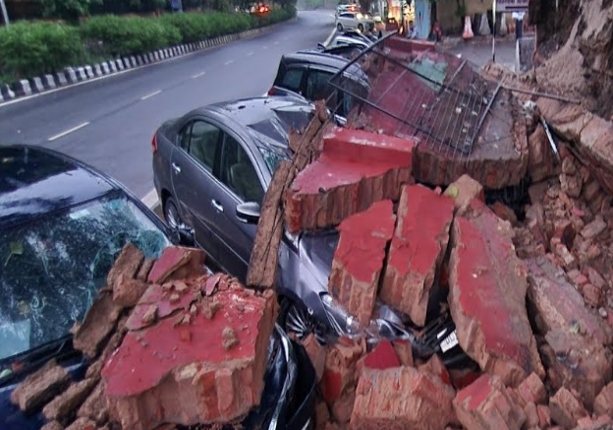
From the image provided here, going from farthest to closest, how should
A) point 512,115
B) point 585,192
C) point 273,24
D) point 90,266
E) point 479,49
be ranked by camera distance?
point 273,24, point 479,49, point 512,115, point 585,192, point 90,266

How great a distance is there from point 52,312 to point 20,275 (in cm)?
30

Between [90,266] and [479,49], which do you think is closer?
[90,266]

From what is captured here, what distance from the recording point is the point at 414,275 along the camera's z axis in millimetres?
3513

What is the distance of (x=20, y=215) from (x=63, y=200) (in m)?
0.28

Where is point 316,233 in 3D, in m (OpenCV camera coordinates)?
(0.08, 0.14, 4.06)

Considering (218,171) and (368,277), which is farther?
(218,171)

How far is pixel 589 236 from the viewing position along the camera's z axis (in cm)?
426

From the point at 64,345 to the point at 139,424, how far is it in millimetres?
761

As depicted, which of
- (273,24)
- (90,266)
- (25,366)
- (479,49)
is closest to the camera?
(25,366)

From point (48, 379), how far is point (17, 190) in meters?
1.45

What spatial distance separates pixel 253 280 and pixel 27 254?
4.87ft

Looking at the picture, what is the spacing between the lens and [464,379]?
3.46 metres

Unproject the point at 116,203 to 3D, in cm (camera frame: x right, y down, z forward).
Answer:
(-127, -7, 385)

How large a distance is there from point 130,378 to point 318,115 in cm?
293

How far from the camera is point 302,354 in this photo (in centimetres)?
328

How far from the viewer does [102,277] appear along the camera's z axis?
3.40m

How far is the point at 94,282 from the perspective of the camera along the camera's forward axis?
3363 mm

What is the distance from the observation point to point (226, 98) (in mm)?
13969

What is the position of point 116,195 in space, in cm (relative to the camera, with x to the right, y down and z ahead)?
(-128, -13, 390)

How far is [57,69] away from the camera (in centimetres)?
1930

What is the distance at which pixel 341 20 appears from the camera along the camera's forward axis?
31.8m

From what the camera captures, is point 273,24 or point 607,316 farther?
point 273,24
